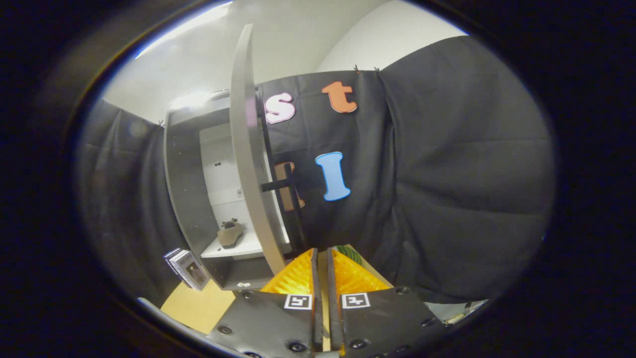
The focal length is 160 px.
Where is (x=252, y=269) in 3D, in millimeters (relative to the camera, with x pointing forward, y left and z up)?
(593, 315, -433)

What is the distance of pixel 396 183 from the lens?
85.8 centimetres

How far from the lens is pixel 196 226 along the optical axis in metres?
0.440

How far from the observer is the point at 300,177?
34.25 inches

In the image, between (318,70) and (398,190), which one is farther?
(318,70)

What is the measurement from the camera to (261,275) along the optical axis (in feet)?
1.795

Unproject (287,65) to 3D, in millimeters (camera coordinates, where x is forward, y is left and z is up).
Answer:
(1664, 488, 1964)

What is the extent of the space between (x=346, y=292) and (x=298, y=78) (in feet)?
3.674

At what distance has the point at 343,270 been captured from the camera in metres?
0.100

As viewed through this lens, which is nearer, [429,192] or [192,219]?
[192,219]

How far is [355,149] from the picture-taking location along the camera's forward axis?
84.9cm

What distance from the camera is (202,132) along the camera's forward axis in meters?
0.596

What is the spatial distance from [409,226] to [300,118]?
0.939 meters

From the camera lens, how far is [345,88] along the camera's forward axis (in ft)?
2.624

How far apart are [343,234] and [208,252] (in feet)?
2.384

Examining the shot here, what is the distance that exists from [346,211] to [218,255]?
0.692 m

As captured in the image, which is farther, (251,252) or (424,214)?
(424,214)

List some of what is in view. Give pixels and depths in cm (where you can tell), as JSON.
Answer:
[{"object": "open door", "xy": [247, 164]}, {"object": "cabinet", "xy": [186, 199], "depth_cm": 42.3}]
